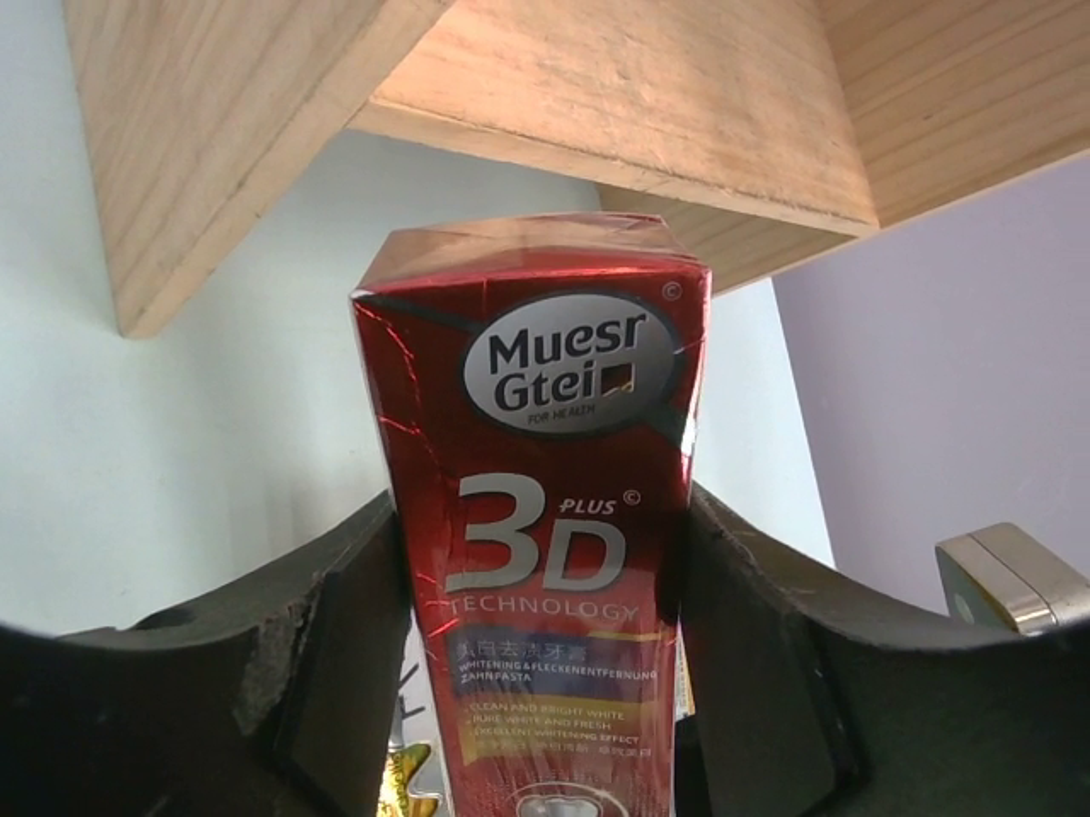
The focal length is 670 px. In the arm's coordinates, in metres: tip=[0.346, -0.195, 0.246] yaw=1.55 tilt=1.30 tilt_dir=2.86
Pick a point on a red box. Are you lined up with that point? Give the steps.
Red box: at (535, 344)
Spot straight below the gripper: (214, 569)
Gap right in the picture ≈ -0.036 m, after correcting for the viewing angle (in raw pixels, the point is right of the landing spot)
Gap up in the picture ≈ 0.012 m
Picture right, in the arm's axes = (cos(yaw), sin(yaw)) = (cos(1.55), sin(1.55)) = (0.021, 1.000)
Picture up, in the arm's axes = (-sin(yaw), cos(yaw)) = (-1.000, 0.021)
Move = gap right × picture right + gap up × picture up = -0.036 × (0.021, 1.000) + 0.012 × (-1.000, 0.021) = (-0.013, -0.036) m
Target = tip + move = (0.346, -0.195) + (-0.013, -0.036) = (0.333, -0.231) m
Length of the move = √((-0.013)² + (-0.036)²) = 0.038 m
Lined up (within 0.02 m)? 0.038 ≥ 0.02, so no
